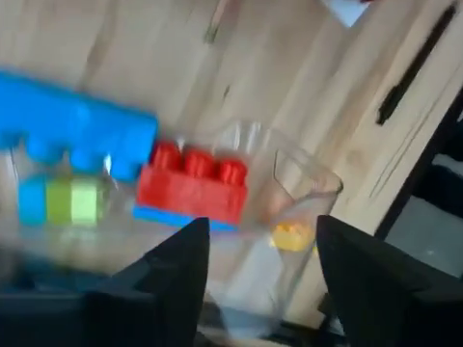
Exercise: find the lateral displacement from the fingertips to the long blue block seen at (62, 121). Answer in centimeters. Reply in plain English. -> I need to move sideways to line up with the long blue block seen at (62, 121), and the move is 14.3 centimeters left.
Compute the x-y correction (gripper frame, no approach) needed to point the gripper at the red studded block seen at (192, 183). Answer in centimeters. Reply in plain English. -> In the gripper's own frame, pointing the fingers straight at the red studded block seen at (192, 183) calls for a shift of 5.0 centimeters left and 4.3 centimeters down.
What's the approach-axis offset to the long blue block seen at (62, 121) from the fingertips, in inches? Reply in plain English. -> The gripper's remaining advance to be level with the long blue block seen at (62, 121) is 5.4 inches.
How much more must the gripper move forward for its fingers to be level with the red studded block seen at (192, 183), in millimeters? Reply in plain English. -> In the pointing direction, the distance still to close between the jaws and the red studded block seen at (192, 183) is 157 millimeters.
